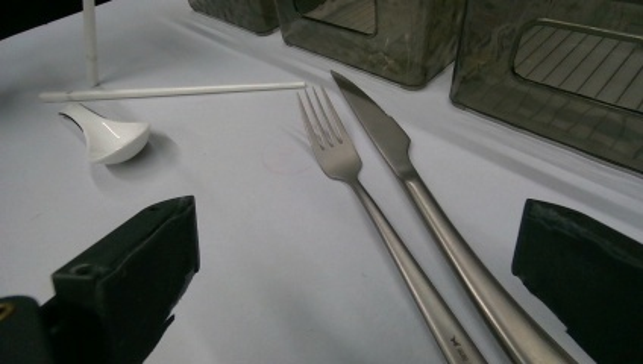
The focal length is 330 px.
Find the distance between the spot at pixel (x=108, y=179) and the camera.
approximately 218 millimetres

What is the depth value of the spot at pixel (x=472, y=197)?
approximately 161 millimetres

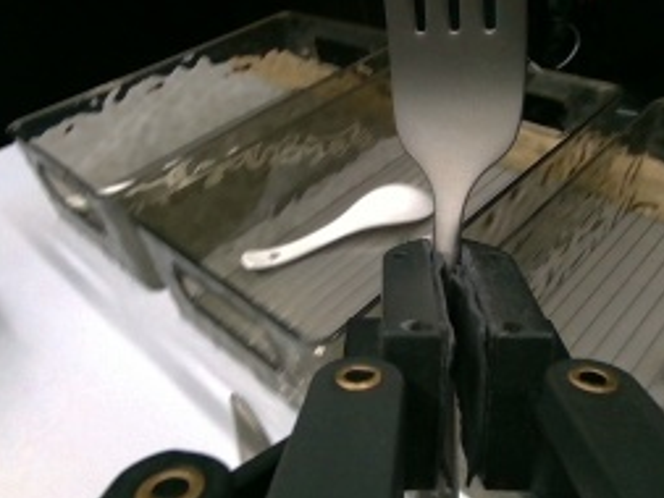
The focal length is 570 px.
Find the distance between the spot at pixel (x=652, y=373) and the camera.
approximately 264 millimetres

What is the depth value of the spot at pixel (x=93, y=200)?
approximately 340 millimetres

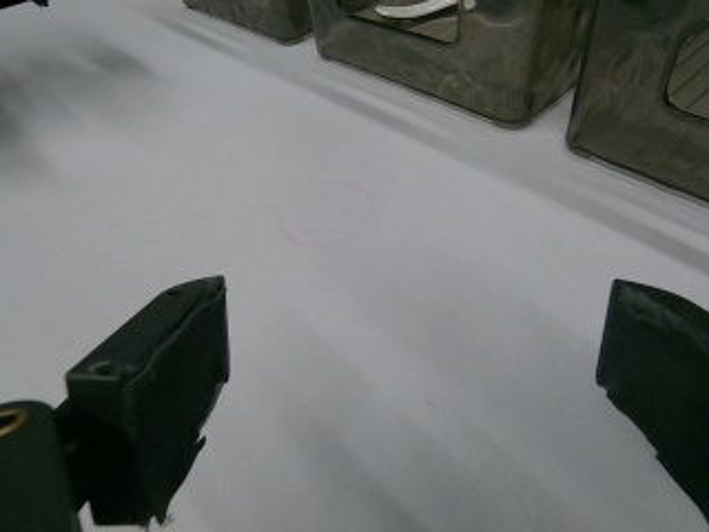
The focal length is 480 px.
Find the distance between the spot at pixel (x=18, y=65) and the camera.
approximately 367 millimetres

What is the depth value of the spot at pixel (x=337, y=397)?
approximately 143 millimetres

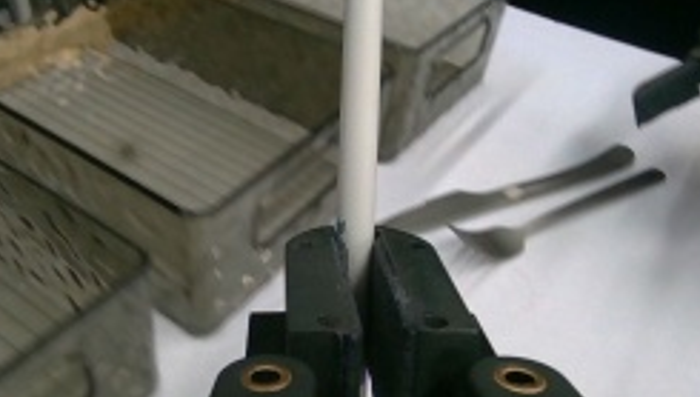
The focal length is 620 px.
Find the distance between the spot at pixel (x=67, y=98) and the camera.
approximately 401 millimetres

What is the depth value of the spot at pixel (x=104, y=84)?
approximately 419 millimetres

